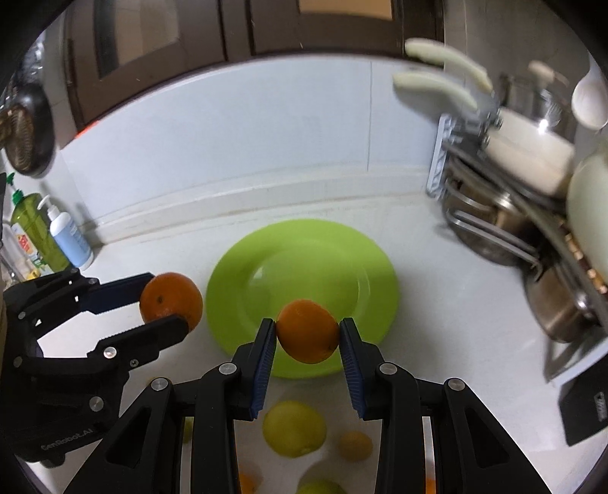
Input: Where along the depth axis is the yellow-green fruit at x=294, y=429, counting from the camera, in cm?
Output: 13.8
Input: The orange at x=307, y=330: how wide, in cm?
Output: 3.5
Input: Seen from the camera, which is farther off, the orange at x=307, y=330 or the green plate?
Output: green plate
